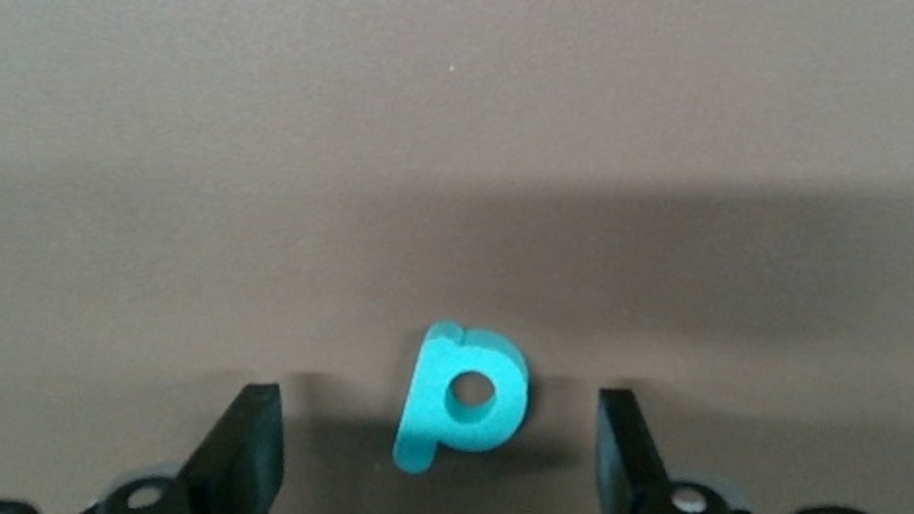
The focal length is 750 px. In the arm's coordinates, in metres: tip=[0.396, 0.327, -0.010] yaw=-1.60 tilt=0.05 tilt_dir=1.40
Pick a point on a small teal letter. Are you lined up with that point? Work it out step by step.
Small teal letter: pixel (453, 350)
Spot straight below the gripper: (444, 421)
Offset right in the picture ~ 0.002 m
Offset up in the picture ~ 0.019 m
Picture right, in the arm's axes = (cos(yaw), sin(yaw)) = (cos(-1.60), sin(-1.60)) = (-0.029, -1.000)
Picture up, in the arm's axes = (-sin(yaw), cos(yaw)) = (1.000, -0.029)
Move = offset right * picture right + offset up * picture up = 0.002 * (-0.029, -1.000) + 0.019 * (1.000, -0.029) = (0.019, -0.003) m
New position = tip + move = (0.396, 0.327) + (0.019, -0.003) = (0.415, 0.324) m
Length of the move = sqrt(0.019**2 + (-0.003)**2) = 0.019 m
Lined up (within 0.02 m)? 0.019 < 0.02, so yes
